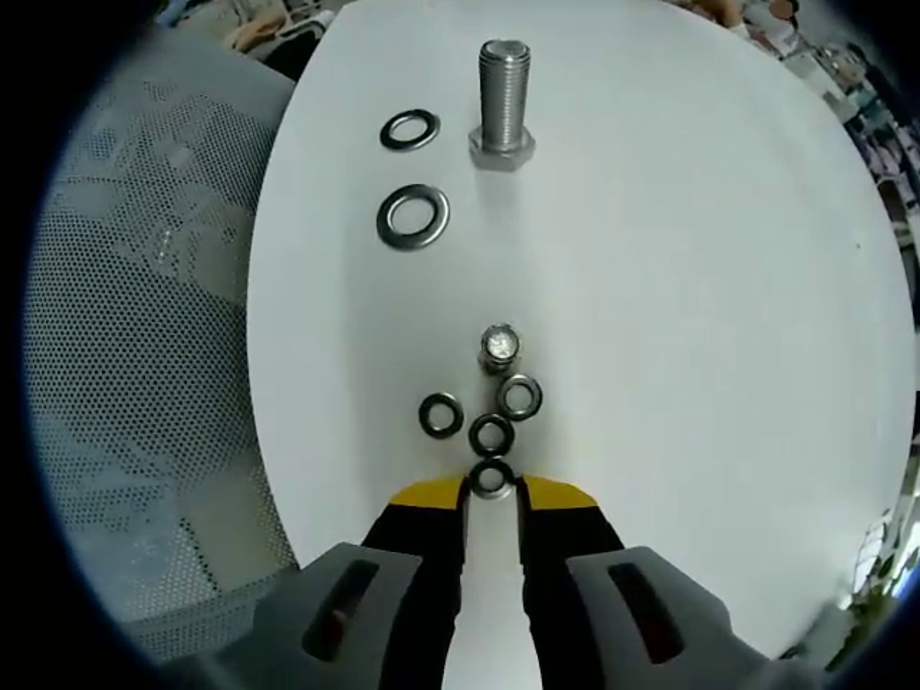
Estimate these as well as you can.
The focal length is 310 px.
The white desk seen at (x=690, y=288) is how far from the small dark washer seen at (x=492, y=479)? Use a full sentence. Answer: The small dark washer seen at (x=492, y=479) and the white desk seen at (x=690, y=288) are 5.4 inches apart.
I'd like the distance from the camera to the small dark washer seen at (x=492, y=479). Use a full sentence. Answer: The small dark washer seen at (x=492, y=479) is at a depth of 4.9 inches.
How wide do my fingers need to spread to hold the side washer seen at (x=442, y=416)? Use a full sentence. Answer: The width of the side washer seen at (x=442, y=416) is 0.8 inches.
